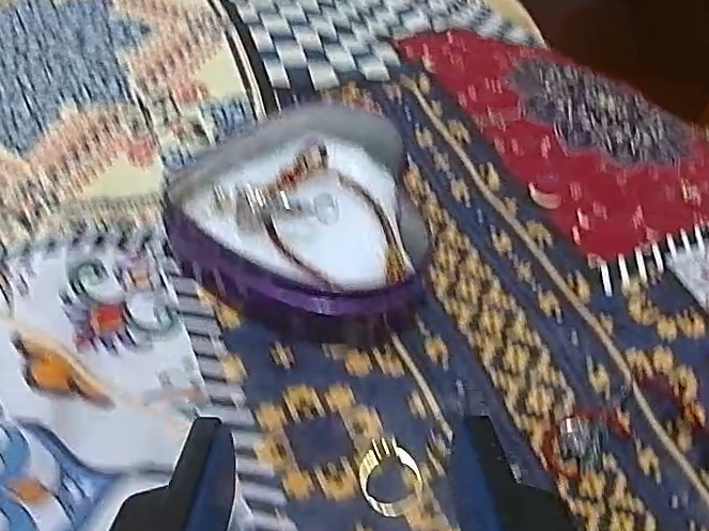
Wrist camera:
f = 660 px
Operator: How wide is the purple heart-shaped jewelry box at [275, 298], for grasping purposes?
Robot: It measures about 87 mm.
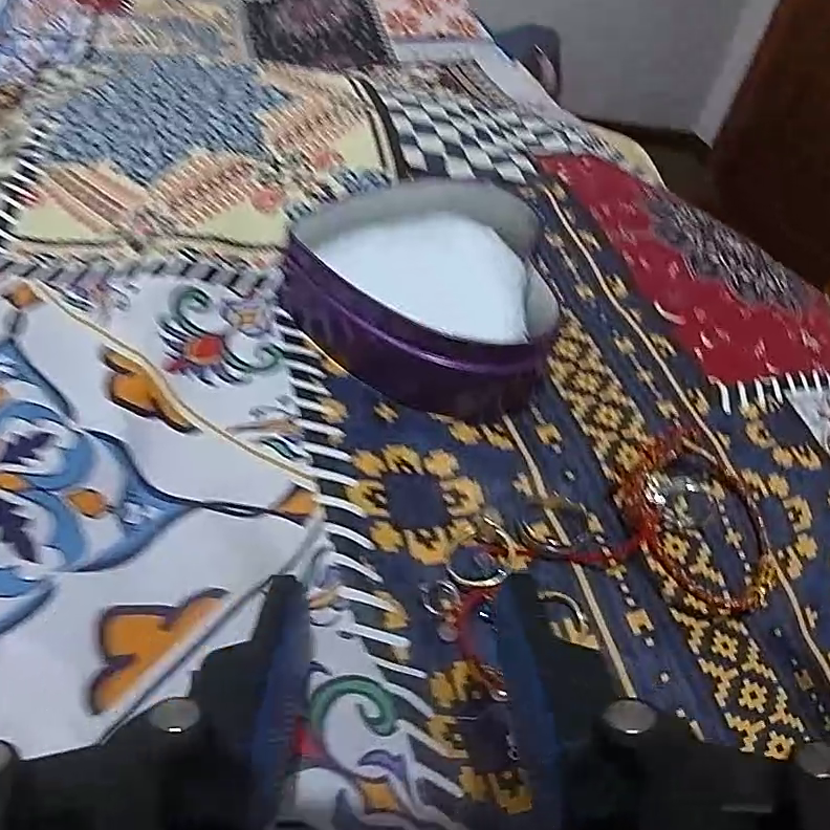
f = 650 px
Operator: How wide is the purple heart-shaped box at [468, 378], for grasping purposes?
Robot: It measures about 94 mm.
